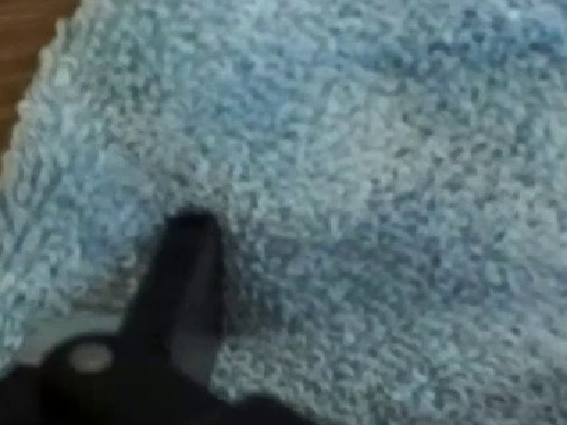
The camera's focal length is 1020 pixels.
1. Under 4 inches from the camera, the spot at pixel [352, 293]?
no
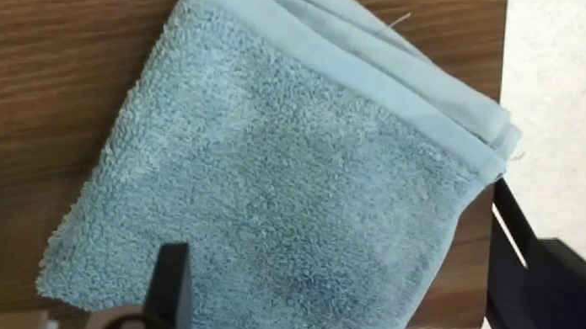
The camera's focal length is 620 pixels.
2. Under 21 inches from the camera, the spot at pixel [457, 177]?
yes
